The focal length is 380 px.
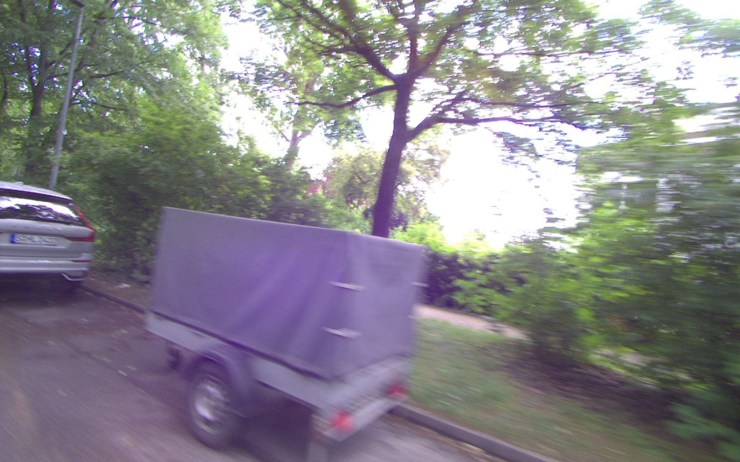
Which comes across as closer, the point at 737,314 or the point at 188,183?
the point at 737,314

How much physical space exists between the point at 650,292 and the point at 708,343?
0.62 m

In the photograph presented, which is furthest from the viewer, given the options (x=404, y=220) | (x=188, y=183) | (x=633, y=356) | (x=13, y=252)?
(x=404, y=220)

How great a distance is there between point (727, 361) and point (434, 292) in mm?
8285

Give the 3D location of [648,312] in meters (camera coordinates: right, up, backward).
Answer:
(2.94, -0.73, -4.04)

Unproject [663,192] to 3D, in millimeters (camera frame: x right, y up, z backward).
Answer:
(2911, 470, -3788)

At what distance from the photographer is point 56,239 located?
5.50 metres

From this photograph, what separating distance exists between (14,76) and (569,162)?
15.7 metres

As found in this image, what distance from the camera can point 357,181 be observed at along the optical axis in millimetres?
17162

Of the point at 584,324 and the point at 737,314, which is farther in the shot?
the point at 584,324

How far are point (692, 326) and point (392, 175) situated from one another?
4926mm

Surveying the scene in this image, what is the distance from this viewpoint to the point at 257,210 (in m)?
6.95

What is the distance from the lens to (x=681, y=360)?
3752 mm

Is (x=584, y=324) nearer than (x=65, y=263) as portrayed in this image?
Yes

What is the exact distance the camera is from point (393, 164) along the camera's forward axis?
708 centimetres

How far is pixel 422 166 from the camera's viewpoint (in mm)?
17187

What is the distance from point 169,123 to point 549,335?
7.41m

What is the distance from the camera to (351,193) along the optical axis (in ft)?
55.1

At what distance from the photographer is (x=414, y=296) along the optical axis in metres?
3.13

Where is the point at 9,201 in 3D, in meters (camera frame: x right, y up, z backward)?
(-4.84, 0.51, -5.07)

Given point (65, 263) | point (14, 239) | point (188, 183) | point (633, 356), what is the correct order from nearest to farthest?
point (14, 239) < point (65, 263) < point (633, 356) < point (188, 183)

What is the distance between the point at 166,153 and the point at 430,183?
39.0 feet

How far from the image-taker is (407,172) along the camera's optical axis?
16.2 m
